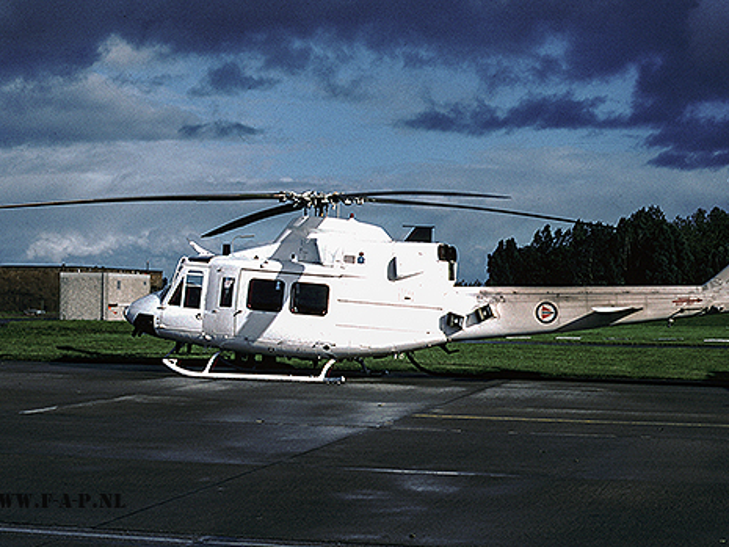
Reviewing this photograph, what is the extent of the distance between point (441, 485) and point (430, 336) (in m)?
10.6

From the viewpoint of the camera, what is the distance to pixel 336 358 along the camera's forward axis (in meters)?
19.6

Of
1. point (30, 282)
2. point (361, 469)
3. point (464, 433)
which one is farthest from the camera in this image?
point (30, 282)

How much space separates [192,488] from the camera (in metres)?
8.52

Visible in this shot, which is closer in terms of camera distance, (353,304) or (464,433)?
(464,433)

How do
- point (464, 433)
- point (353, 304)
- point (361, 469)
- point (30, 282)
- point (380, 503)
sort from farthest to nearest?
point (30, 282)
point (353, 304)
point (464, 433)
point (361, 469)
point (380, 503)

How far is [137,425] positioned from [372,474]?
4.88 meters

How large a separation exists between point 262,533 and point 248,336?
12890 millimetres

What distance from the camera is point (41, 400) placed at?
50.7 ft

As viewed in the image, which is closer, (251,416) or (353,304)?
(251,416)

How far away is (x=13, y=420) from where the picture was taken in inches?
512

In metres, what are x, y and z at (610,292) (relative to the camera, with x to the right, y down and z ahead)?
(5.55, 0.42, 18.72)

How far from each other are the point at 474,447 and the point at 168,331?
449 inches

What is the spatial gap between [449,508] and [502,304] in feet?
38.6

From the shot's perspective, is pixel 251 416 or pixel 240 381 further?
pixel 240 381

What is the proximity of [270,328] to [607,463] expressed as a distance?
35.5 feet

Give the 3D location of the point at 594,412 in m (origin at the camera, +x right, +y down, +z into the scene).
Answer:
(3.95, 2.39, 14.24)

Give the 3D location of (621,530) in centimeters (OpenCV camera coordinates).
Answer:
(215, 215, 694)

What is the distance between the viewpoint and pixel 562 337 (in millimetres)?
40333

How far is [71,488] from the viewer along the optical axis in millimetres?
8464

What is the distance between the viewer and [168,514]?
7.45 m

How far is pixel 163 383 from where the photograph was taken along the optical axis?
1866 cm

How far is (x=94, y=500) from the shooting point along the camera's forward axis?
313 inches
